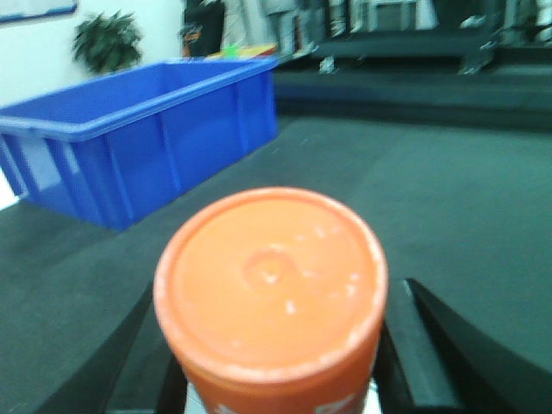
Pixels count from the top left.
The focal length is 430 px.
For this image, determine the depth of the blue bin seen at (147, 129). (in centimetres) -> The depth is 67.5 centimetres.
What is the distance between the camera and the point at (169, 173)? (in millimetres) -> Somewhere near 732 millimetres.
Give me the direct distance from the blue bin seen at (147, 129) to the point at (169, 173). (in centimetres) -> About 9.1 centimetres, straight-line.
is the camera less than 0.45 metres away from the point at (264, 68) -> no
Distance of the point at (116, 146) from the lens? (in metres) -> Close to 0.632 metres.
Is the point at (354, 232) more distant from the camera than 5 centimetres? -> yes
